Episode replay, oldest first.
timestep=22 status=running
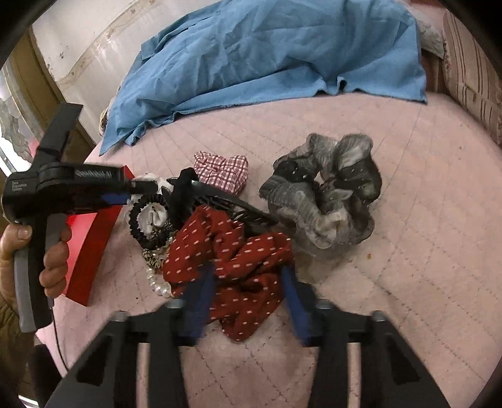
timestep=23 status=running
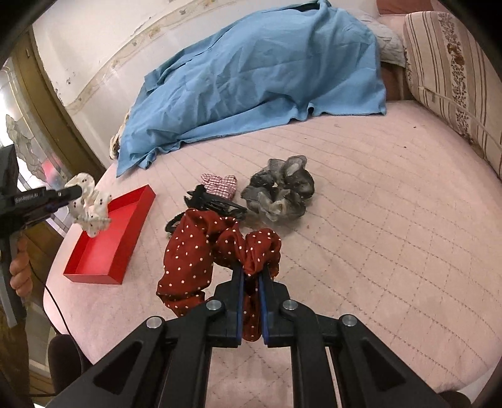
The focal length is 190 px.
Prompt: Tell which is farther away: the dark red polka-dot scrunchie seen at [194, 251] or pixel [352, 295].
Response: pixel [352, 295]

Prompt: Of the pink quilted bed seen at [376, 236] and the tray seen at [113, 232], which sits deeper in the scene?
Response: the tray

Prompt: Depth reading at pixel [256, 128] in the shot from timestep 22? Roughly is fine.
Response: 281 millimeters

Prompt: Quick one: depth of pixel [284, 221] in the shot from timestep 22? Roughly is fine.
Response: 131 millimeters

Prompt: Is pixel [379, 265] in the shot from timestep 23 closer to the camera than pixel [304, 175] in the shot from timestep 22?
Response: no

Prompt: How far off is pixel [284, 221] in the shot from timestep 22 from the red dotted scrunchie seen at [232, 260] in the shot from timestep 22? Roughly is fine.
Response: 47 millimeters

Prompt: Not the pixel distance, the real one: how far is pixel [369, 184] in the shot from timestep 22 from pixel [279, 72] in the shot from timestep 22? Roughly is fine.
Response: 374 millimeters

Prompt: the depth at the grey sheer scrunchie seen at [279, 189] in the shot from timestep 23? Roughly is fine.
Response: 243 millimeters

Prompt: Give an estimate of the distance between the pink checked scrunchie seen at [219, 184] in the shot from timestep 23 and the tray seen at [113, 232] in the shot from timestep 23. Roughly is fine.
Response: 301 millimeters

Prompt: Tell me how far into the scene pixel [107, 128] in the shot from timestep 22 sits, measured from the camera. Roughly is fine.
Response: 493 millimeters

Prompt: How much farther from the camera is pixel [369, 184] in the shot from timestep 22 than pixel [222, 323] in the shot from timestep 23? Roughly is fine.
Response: 53 millimeters

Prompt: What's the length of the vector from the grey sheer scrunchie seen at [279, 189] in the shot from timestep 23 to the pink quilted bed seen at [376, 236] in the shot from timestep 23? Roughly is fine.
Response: 137 millimeters

